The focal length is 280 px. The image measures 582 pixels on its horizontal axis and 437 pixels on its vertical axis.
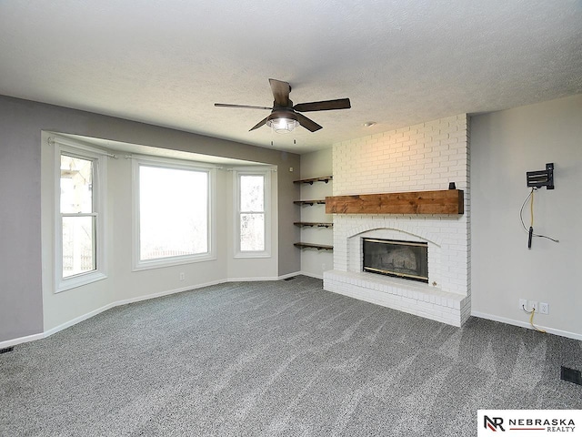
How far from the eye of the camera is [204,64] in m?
2.27

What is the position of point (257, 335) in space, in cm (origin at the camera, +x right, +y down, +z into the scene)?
(-37, 130, 308)

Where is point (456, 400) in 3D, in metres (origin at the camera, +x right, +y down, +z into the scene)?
(1.20, 1.32, 2.01)

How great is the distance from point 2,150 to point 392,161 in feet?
15.4

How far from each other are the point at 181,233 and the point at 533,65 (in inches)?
195

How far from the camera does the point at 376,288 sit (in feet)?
13.5

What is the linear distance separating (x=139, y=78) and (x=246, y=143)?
2452mm

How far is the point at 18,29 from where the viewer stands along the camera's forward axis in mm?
1816

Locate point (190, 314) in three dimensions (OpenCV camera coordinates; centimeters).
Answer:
(-136, 129, 372)

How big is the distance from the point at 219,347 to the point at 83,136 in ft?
9.69

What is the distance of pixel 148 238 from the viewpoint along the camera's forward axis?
4488mm

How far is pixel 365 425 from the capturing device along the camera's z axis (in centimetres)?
179

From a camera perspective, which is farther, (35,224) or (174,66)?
(35,224)

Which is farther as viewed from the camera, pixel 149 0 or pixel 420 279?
pixel 420 279

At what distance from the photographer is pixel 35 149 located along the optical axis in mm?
3006

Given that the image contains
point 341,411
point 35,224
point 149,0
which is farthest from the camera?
point 35,224

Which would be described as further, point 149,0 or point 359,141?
point 359,141

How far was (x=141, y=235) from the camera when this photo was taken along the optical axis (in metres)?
4.40

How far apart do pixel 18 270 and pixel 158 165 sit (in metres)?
2.26

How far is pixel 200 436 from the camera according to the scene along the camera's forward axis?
5.62ft

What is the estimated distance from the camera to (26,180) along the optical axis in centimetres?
296

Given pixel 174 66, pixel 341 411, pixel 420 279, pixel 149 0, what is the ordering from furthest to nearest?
pixel 420 279 → pixel 174 66 → pixel 341 411 → pixel 149 0

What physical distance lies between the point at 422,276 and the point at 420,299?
510 millimetres
